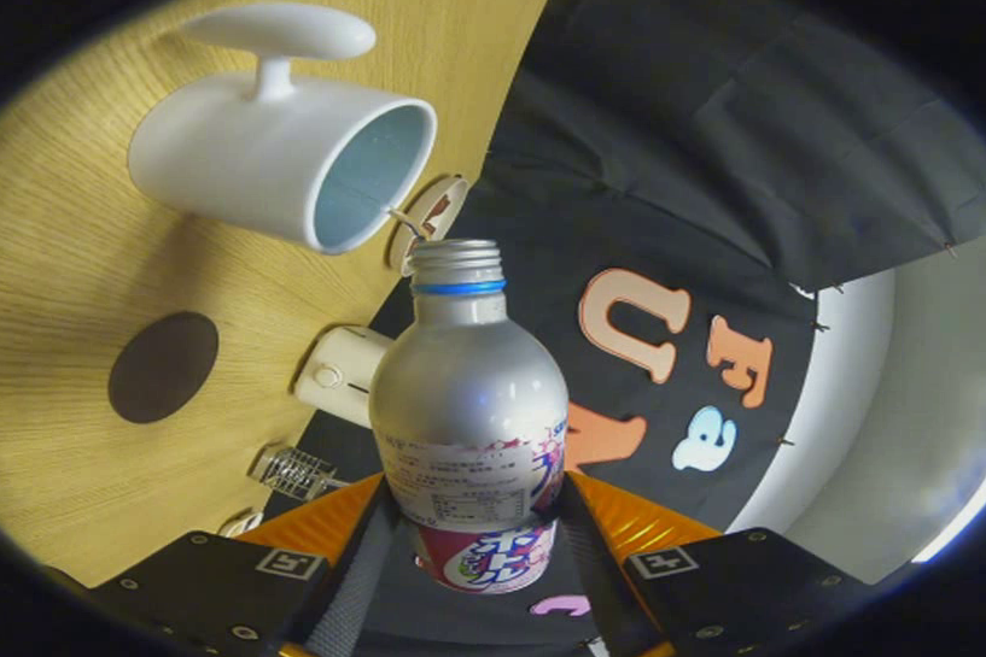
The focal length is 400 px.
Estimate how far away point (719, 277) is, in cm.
89.3
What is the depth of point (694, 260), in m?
0.89
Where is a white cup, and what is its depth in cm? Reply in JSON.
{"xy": [276, 160], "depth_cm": 8.6}
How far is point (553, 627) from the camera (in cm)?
75.5
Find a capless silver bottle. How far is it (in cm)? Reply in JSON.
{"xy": [470, 408], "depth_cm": 9.9}
